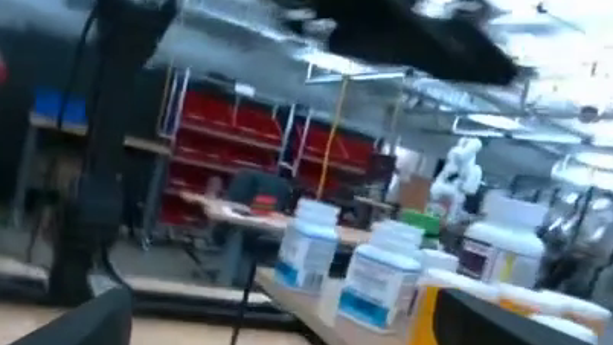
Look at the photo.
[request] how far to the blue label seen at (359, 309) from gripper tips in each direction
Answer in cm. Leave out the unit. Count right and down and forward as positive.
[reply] [+8.9, +14.7, +24.9]
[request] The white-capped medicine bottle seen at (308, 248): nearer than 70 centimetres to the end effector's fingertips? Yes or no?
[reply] yes
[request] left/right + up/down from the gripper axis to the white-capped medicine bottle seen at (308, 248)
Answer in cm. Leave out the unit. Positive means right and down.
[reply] [+5.6, +12.4]
